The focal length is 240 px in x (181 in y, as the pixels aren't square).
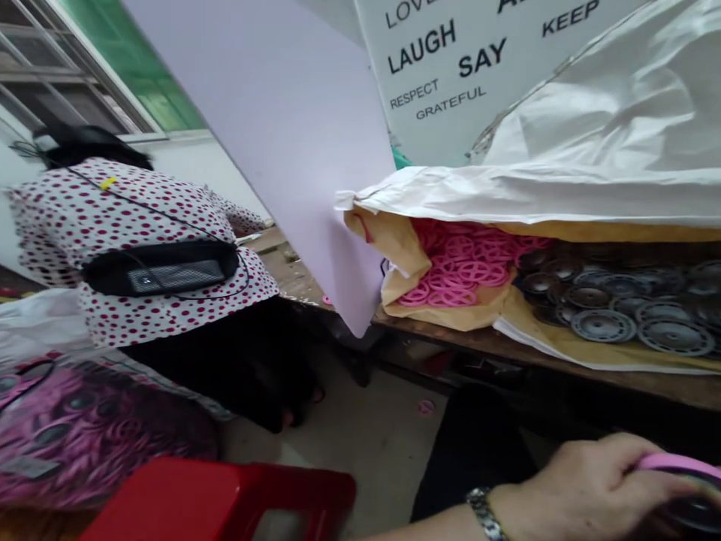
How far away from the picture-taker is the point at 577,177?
0.737 ft

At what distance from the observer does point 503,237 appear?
535 mm

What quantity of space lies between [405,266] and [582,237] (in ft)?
0.865

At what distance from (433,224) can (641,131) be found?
40.9 centimetres

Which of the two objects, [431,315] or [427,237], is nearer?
[431,315]

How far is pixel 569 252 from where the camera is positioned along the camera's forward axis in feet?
1.388

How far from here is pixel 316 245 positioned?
1.130ft

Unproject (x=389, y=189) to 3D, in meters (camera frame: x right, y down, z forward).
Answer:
(0.041, -0.151, 0.336)

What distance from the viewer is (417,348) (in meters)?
1.025

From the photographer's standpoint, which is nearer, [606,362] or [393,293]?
[606,362]

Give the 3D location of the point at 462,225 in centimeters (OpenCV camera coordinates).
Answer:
(25.6, -14.7, 58.6)

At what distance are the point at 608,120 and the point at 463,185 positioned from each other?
486 mm

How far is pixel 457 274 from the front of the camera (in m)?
0.512

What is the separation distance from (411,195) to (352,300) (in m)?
0.239

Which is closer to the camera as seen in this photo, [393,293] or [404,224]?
[404,224]

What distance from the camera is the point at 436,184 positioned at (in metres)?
0.340

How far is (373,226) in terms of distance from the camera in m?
0.409

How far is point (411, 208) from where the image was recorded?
321mm

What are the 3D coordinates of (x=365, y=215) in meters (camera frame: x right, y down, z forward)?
(0.009, -0.120, 0.399)

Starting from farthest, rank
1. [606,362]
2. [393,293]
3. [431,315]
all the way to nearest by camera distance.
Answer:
[393,293] → [431,315] → [606,362]

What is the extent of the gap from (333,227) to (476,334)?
33.0 cm

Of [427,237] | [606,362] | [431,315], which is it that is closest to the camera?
[606,362]

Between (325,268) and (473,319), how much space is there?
0.868 ft
